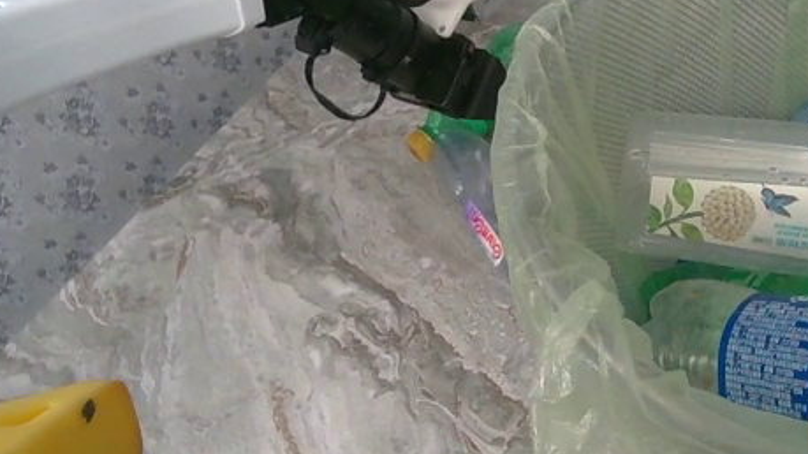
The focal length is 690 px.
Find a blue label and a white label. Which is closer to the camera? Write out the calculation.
Blue label: pixel (780, 342), depth ≈ 23.0 cm
White label: pixel (801, 222), depth ≈ 27.6 cm
Depths: 23.0 < 27.6
Answer: blue label
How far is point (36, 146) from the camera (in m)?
0.703
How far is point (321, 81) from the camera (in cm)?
79.8
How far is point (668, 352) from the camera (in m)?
0.261
